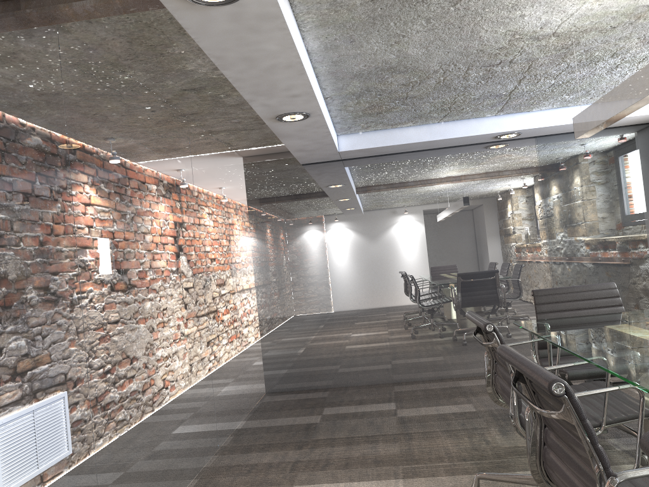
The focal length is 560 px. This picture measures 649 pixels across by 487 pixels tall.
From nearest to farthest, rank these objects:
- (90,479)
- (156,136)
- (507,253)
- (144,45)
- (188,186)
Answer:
(90,479) → (144,45) → (156,136) → (188,186) → (507,253)

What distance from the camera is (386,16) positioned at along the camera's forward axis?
7.99ft

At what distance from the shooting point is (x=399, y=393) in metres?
4.56

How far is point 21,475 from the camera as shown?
1708 millimetres

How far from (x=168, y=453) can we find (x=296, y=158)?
2.68 metres

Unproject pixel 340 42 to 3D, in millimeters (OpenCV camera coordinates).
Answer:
(74, -953, 2662)

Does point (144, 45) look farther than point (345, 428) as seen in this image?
No

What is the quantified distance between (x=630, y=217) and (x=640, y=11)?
2.52 meters

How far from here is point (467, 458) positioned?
3008mm

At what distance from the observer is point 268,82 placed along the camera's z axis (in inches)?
107

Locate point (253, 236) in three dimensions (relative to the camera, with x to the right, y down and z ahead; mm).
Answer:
(-642, -60, 5104)

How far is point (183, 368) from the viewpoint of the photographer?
3128 mm

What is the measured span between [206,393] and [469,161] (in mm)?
2974

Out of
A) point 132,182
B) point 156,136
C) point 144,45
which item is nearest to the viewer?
point 144,45

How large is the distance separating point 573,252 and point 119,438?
3.94 m

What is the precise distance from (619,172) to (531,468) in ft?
12.9

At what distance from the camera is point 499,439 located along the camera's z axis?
10.6 feet

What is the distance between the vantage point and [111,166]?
98.9 inches

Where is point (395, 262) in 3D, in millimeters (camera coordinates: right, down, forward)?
(631, 171, 4973)

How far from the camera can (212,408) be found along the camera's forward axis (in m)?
3.55

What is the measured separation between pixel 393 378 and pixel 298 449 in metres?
1.71

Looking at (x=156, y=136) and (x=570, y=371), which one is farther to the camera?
(x=156, y=136)

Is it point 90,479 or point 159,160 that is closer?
point 90,479
